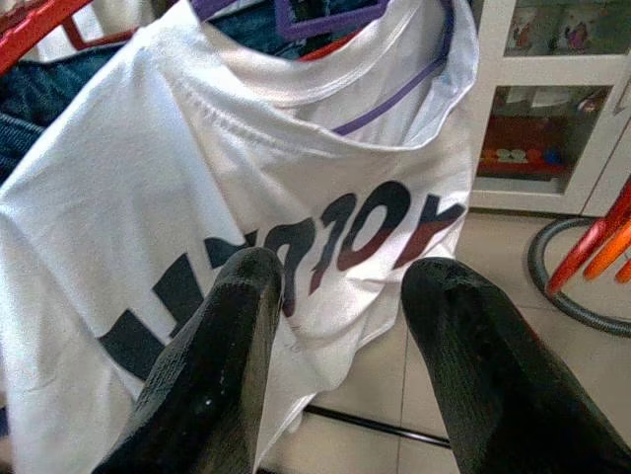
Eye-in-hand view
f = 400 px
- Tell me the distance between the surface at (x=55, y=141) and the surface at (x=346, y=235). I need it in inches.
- ~8.9 in
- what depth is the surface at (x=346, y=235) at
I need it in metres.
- ~0.331 m
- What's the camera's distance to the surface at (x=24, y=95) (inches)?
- ~6.1 in
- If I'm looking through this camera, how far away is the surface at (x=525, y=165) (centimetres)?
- ~105.0 cm
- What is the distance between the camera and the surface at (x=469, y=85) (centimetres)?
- ~28.0 cm
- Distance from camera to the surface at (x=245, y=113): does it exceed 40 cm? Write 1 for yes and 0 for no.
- 0
